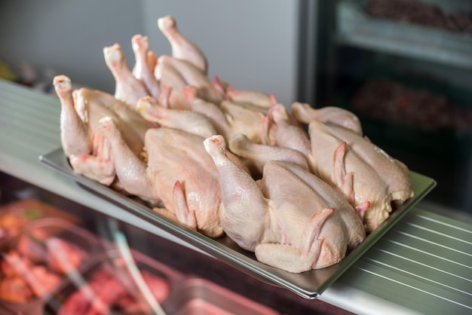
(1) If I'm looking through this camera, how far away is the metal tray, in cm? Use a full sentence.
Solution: From the lens, the metal tray is about 153 cm away.
